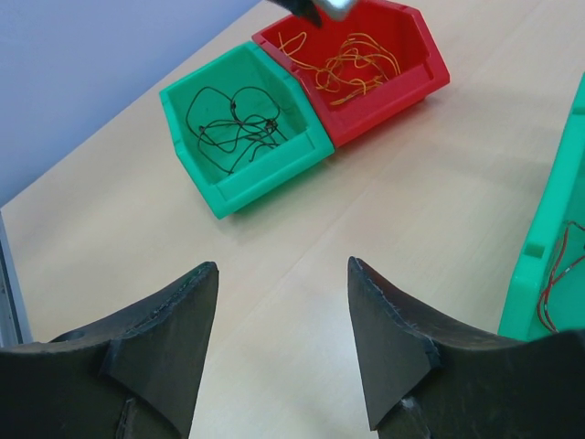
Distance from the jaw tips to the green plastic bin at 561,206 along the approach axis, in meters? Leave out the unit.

0.025

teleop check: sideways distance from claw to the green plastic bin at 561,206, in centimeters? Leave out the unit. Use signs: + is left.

-12.3

